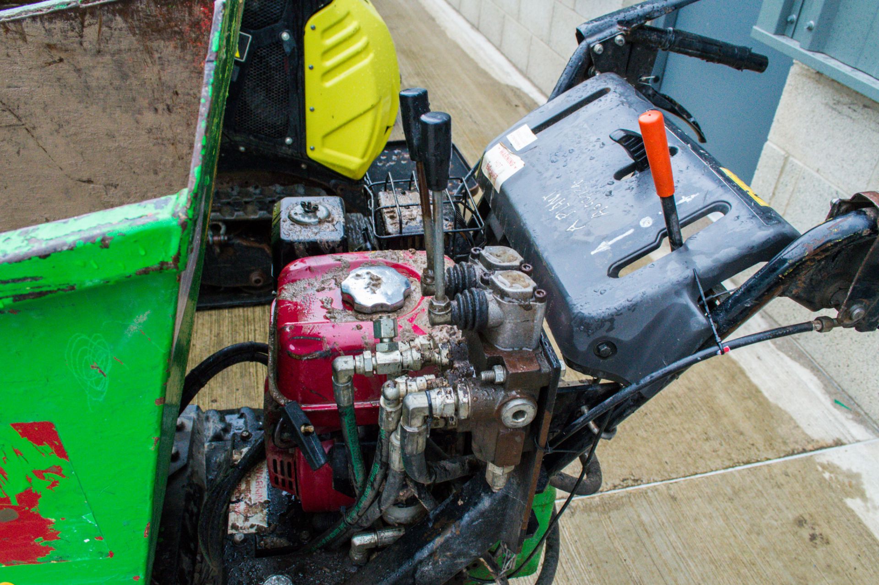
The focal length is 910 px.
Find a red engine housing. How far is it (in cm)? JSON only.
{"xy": [317, 351], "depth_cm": 122.0}
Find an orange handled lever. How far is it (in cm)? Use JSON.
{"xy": [661, 170], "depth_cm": 106.1}
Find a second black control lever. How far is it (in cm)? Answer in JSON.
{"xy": [437, 189], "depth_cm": 98.1}
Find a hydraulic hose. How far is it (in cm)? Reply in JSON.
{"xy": [348, 415], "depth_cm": 115.5}
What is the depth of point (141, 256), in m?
0.857
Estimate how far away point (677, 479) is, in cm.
194.2
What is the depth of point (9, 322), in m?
0.899
